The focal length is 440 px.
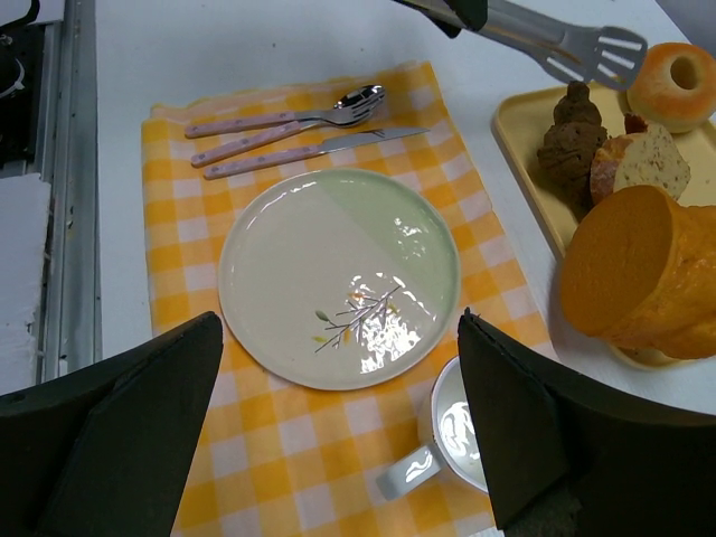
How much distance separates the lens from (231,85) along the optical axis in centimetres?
49.2

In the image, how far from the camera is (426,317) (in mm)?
370

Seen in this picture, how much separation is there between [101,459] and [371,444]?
273mm

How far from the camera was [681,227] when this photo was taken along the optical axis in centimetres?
27.9

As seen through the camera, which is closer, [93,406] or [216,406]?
[93,406]

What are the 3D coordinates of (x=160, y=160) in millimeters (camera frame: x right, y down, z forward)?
(-197, -114, 433)

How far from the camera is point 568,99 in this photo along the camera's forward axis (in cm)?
40.3

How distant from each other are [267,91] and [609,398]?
48.0cm

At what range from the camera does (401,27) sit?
534 mm

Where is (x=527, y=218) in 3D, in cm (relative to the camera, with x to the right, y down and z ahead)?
(16.3, -5.5, 42.1)

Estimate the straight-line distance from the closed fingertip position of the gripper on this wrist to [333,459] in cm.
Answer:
21.0

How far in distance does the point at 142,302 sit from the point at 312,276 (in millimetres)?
152

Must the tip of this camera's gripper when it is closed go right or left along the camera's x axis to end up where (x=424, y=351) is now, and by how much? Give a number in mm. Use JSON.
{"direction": "right", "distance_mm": 59}

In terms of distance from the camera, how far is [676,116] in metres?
0.44

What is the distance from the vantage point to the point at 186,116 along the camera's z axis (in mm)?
465

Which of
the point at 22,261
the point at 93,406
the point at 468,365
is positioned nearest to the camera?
the point at 93,406

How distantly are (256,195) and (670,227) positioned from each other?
0.34 meters

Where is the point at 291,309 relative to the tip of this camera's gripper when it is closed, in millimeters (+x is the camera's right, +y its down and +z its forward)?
(-50, 12, 223)

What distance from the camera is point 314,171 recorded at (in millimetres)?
423

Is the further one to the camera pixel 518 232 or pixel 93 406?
pixel 518 232

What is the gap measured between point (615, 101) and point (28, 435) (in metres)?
0.58

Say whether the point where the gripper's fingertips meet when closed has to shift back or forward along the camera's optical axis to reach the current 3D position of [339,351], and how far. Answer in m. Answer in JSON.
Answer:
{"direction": "forward", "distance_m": 0.208}

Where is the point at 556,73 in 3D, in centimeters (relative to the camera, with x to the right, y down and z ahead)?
(17.7, -18.1, 38.8)

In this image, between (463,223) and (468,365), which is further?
(463,223)

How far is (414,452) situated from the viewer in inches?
9.56

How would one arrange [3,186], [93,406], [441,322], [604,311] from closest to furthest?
[93,406]
[604,311]
[441,322]
[3,186]

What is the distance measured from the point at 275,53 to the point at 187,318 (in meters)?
0.34
